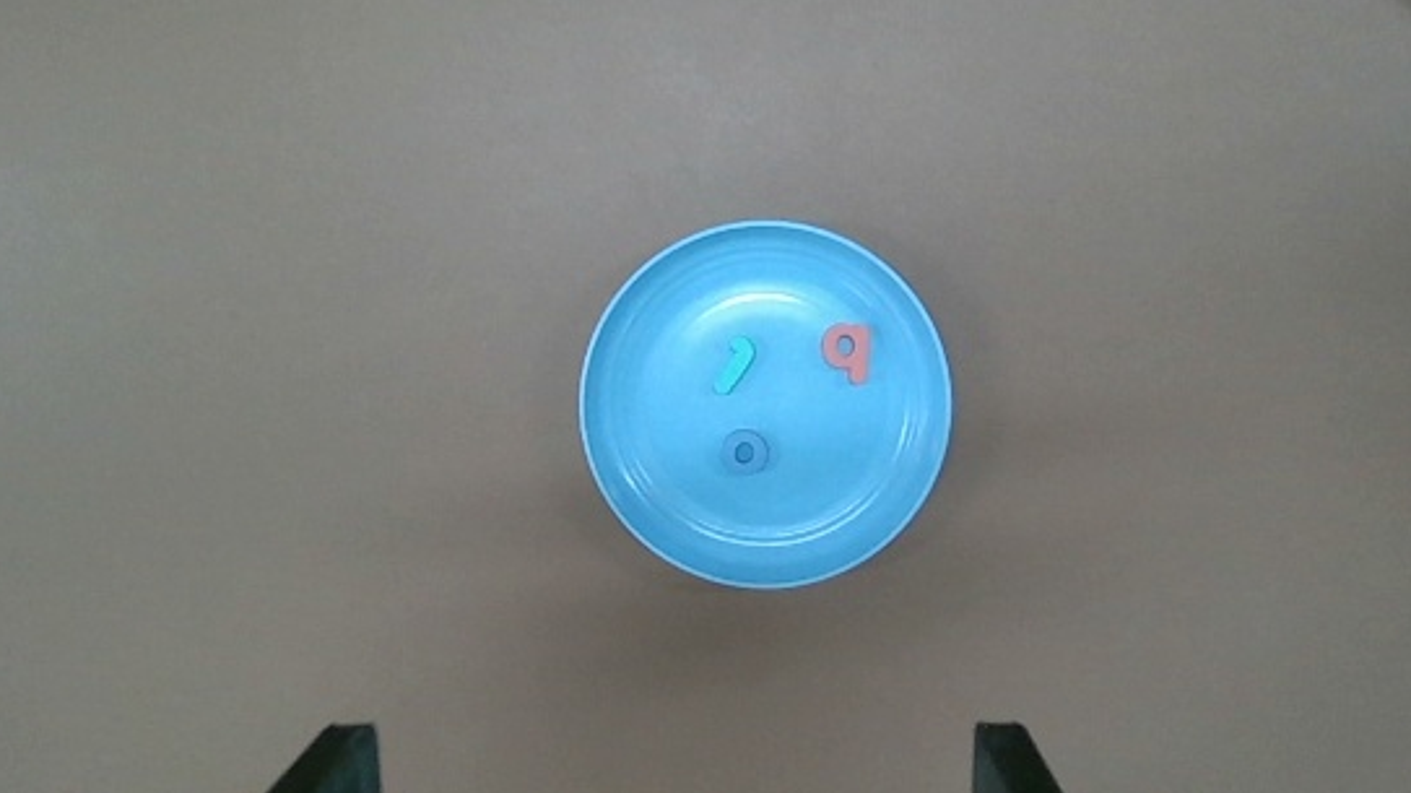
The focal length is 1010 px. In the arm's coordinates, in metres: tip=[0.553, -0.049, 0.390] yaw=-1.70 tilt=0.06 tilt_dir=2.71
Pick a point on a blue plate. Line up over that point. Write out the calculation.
Blue plate: at (767, 367)
Spot straight below the gripper: (737, 378)
Offset right in the image ≈ 0.016 m
Offset up in the image ≈ 0.005 m
Image right, in the arm's axes = (cos(yaw), sin(yaw)) = (cos(-1.70), sin(-1.70)) = (-0.129, -0.992)
Image up, in the arm's axes = (-sin(yaw), cos(yaw)) = (0.992, -0.129)
Move = offset right * image right + offset up * image up = 0.016 * (-0.129, -0.992) + 0.005 * (0.992, -0.129) = (0.003, -0.017) m
Target = tip + move = (0.553, -0.049) + (0.003, -0.017) = (0.556, -0.066) m
Length of the move = sqrt(0.003^2 + (-0.017)^2) = 0.017 m
Lined up already (within 0.02 m)? 0.017 < 0.02, so yes
